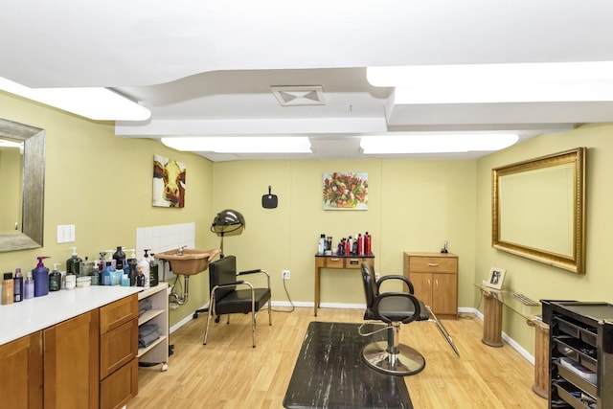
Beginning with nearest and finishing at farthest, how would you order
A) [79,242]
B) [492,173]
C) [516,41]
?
1. [516,41]
2. [79,242]
3. [492,173]

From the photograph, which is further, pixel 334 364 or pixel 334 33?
pixel 334 364

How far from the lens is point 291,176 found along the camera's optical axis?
183 inches

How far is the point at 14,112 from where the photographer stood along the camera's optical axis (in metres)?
1.98

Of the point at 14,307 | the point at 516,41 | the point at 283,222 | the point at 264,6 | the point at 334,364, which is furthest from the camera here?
the point at 283,222

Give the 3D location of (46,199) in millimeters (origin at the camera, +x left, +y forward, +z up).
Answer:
(1714, 2170, 32)

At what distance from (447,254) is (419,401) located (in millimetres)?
2283

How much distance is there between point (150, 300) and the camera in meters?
2.75

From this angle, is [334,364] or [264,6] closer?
[264,6]

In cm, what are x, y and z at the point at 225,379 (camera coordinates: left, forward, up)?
(66, 268, -143)

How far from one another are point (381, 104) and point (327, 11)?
1.46m

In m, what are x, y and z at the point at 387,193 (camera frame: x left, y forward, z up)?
(-1.12, 4.54, 0.15)

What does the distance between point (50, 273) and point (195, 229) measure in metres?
2.09

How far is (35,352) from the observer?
1520 mm

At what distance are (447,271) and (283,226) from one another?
2.21 metres

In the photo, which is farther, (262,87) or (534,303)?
(534,303)

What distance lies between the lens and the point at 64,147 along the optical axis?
7.57ft

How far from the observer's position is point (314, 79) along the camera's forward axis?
191 cm

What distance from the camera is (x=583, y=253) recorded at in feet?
7.88

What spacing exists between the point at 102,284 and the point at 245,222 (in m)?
2.43

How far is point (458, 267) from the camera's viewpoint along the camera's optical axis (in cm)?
425

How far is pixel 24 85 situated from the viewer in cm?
160

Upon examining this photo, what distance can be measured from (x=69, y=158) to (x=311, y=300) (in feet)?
11.0
